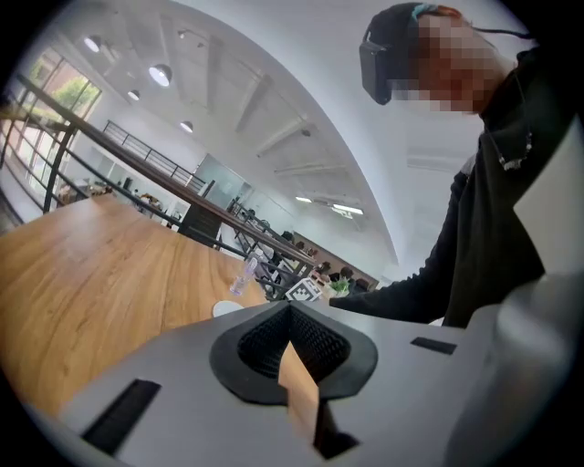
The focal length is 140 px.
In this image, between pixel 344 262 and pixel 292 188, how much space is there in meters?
3.88

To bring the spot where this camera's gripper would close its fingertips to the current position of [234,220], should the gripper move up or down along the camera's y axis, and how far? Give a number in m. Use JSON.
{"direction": "up", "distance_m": 0.143}

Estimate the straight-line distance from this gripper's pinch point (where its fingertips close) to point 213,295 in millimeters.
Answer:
450

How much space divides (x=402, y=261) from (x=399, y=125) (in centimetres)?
292.7

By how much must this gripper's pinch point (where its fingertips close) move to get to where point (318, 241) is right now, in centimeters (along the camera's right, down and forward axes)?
(101.0, 16.2, 492.7)

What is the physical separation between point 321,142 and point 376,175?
78.19 inches

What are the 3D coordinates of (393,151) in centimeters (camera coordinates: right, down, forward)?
(129.5, -105.2, 133.8)

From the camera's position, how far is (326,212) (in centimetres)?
530.5

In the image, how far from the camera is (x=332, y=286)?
49.67 inches

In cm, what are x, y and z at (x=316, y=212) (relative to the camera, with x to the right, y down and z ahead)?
(108.0, -98.5, 569.0)

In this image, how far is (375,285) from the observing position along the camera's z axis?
3.14m

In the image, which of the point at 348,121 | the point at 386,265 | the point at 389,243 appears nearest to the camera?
the point at 348,121

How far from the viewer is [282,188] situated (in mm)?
5936

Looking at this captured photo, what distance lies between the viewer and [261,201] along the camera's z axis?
565.1 centimetres

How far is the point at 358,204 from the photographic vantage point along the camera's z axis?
3483 millimetres

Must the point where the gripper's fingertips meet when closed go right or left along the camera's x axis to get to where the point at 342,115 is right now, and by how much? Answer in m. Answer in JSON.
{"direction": "right", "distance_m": 0.409}

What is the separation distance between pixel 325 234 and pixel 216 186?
479.9 cm

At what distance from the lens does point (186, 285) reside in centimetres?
38.8

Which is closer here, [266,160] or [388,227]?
[388,227]

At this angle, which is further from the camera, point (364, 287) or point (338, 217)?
point (338, 217)

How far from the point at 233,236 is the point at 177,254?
10.156ft

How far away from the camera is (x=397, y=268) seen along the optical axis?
283.5cm

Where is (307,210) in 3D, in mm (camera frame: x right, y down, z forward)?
(746, -1137, 6115)

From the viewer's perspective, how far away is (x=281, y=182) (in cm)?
588.8

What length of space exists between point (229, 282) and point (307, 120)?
2.63 m

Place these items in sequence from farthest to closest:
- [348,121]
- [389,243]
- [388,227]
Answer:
[389,243] > [388,227] > [348,121]
